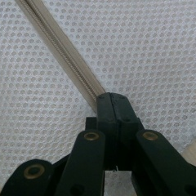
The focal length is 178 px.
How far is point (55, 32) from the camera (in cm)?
12.4
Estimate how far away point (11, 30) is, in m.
0.13
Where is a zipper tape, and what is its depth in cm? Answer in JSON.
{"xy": [61, 52], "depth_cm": 12.2}
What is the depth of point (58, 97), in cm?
11.7
